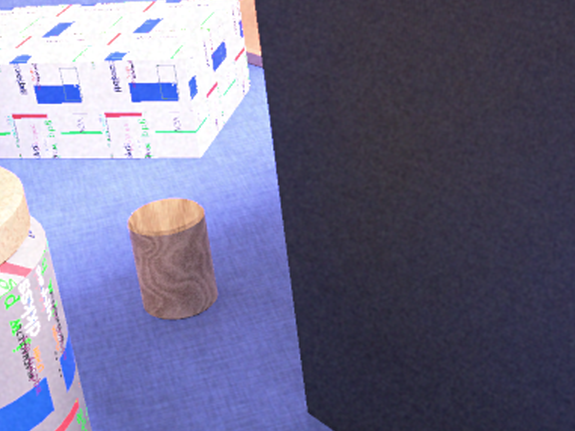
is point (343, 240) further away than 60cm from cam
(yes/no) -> no
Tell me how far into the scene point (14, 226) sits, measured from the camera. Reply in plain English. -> Measured from the camera, point (14, 226) is 34.6cm away.
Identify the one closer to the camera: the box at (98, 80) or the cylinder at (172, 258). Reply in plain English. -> Measured from the camera, the closer of the box at (98, 80) and the cylinder at (172, 258) is the cylinder.
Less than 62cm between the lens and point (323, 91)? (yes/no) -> yes
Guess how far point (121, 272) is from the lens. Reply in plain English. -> Point (121, 272) has a depth from the camera of 53.8cm.
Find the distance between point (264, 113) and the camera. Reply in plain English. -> Measured from the camera, point (264, 113) is 69.5cm away.
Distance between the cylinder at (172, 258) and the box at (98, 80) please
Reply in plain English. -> The cylinder at (172, 258) and the box at (98, 80) sit about 19.2cm from each other.
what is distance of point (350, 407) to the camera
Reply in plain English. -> From the viewpoint of this photo, point (350, 407) is 39.8cm away.
